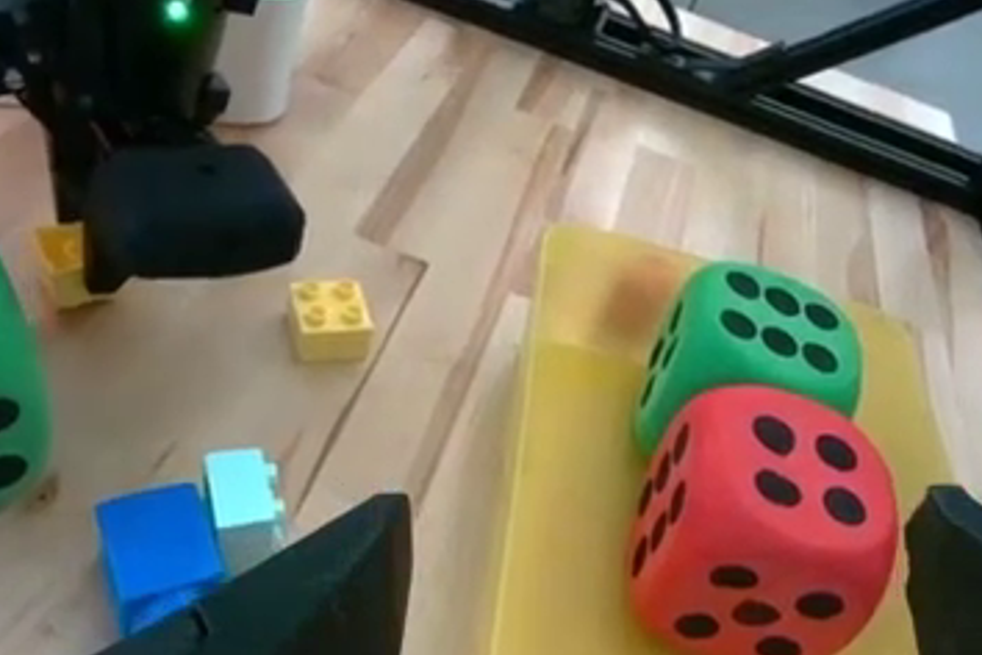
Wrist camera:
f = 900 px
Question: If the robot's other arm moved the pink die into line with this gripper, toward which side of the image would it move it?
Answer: Left

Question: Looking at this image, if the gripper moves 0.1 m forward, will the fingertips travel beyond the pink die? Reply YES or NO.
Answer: NO

